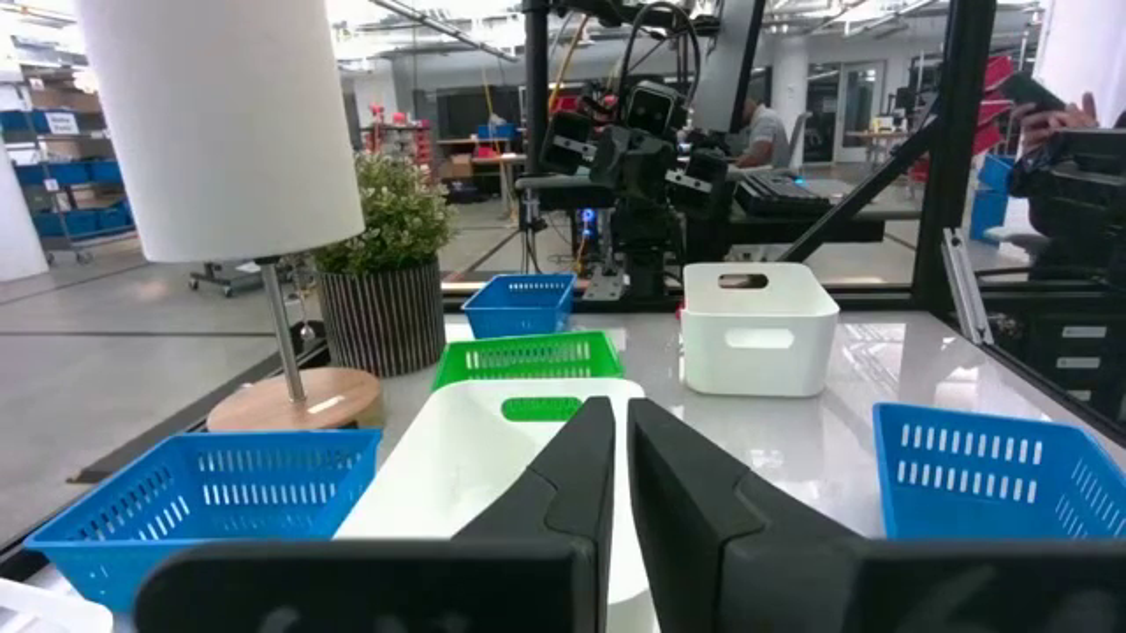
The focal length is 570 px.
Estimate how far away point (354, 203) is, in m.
0.449
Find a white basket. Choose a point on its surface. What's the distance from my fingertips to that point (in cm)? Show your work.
Where the fingertips would meet: at (620, 421), depth: about 11.0 cm
White basket: at (776, 357), depth: about 53.9 cm
Ahead = object depth - fingertip depth = 53.9 - 11.0 = 42.9 cm
Right of the fingertips: about 18.8 cm
Down from the fingertips: about 1.5 cm
Straight-line distance = sqrt(ahead^2 + right^2 + down^2) = sqrt(42.9^2 + 18.8^2 + 1.5^2) = 46.9 cm
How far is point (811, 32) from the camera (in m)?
3.528
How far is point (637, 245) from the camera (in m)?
0.777
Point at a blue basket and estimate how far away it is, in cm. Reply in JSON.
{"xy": [220, 484], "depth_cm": 40.1}
